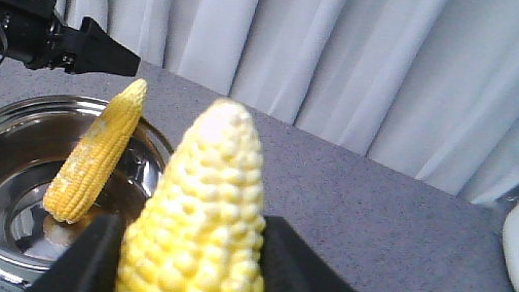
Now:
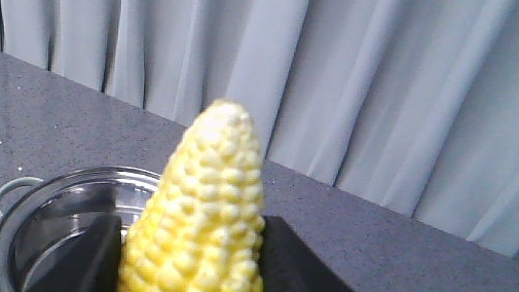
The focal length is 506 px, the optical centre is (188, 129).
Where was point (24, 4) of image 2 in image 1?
out of view
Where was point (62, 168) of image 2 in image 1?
[20, 98]
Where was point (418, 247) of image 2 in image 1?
[369, 184]
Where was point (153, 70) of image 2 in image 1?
[117, 2]
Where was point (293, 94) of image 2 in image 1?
[258, 31]
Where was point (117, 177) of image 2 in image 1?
[78, 107]
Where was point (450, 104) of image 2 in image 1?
[410, 45]
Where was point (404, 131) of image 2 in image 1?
[364, 72]
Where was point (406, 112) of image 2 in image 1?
[367, 53]
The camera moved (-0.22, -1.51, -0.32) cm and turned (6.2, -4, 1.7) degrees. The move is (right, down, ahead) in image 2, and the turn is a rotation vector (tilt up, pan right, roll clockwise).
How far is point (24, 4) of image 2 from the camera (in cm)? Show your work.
Same point in image 1: out of view, so can't triangulate
Estimated depth ≈ 96.8 cm
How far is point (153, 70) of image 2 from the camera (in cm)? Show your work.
Same point in image 1: (117, 2)
Lens distortion: small
With the camera's turn undone = (117, 2) rotated by (-6.2, 4, -1.7) degrees = (151, 61)
Shift in y = 61 - 70 = -9 px, too small to triangulate
Estimated depth ≈ 93.2 cm
